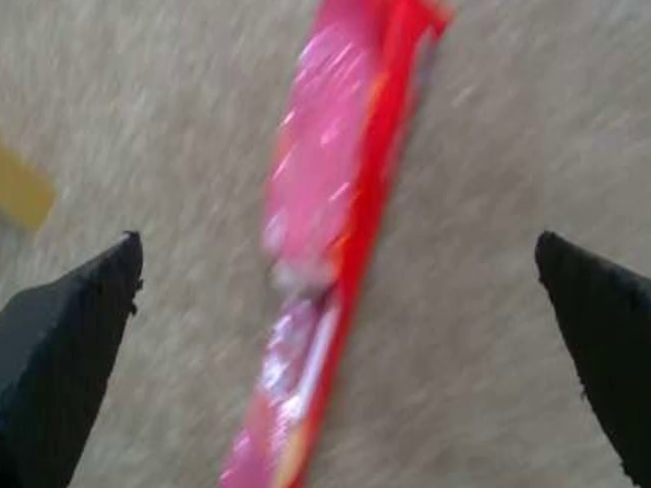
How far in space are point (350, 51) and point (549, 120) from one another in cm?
9.4

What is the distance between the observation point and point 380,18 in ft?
0.682

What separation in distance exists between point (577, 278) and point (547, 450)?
8.9 cm

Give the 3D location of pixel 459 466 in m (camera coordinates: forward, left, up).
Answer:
(0.185, -0.050, -0.063)

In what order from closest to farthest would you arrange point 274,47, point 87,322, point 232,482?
1. point 87,322
2. point 232,482
3. point 274,47

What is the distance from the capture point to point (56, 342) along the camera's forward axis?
0.082 metres

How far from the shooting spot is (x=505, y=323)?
19.8 cm

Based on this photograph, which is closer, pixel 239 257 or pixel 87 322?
pixel 87 322

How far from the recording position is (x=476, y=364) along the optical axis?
0.196 m

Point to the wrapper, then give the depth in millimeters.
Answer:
(323, 275), 196 millimeters

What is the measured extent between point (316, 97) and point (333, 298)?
6.3cm

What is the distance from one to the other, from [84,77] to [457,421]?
0.295 metres

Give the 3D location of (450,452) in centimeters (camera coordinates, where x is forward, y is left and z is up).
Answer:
(18.7, -4.7, -6.0)

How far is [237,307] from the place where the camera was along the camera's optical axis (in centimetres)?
23.5

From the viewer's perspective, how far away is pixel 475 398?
0.191m

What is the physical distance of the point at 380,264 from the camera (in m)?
0.222

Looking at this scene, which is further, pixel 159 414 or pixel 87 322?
pixel 159 414

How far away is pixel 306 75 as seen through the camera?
0.679ft
